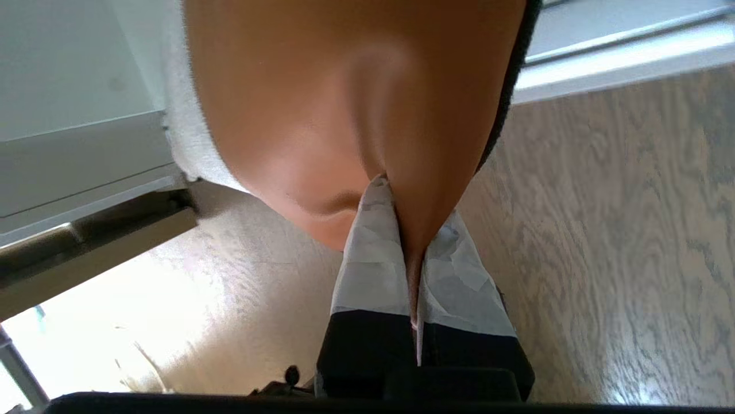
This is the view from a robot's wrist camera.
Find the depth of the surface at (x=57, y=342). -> Estimated at 200.0 cm.
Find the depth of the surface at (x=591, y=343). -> Estimated at 44.8 cm.
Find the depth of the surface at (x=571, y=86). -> Estimated at 31.0 cm.
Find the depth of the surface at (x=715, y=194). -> Estimated at 32.3 cm.
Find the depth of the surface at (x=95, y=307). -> Estimated at 141.6 cm.
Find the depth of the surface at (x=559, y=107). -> Estimated at 35.8 cm.
